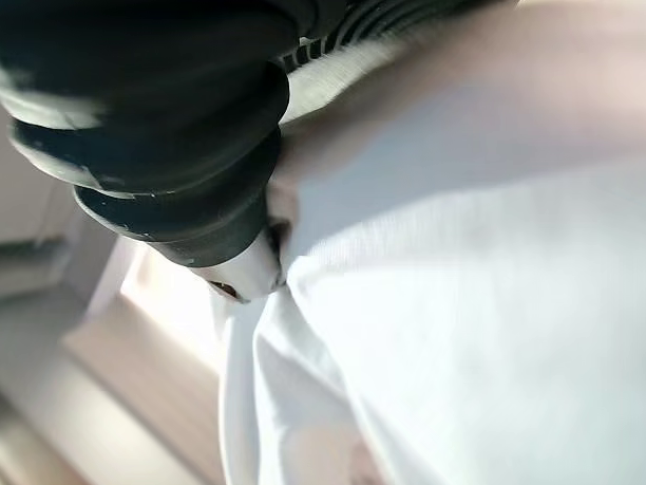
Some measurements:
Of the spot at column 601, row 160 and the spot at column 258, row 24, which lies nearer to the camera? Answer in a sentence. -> The spot at column 258, row 24 is nearer the lens.
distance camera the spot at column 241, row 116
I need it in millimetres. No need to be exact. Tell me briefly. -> About 79 mm from the camera.
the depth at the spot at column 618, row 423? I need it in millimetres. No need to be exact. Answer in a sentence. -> It's roughly 82 mm from the lens.
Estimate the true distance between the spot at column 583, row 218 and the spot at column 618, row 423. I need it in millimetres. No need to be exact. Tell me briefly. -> ~51 mm
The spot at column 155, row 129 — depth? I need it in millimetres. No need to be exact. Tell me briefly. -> 69 mm, roughly.
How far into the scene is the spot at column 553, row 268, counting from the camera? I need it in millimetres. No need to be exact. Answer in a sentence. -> The spot at column 553, row 268 sits about 89 mm away.
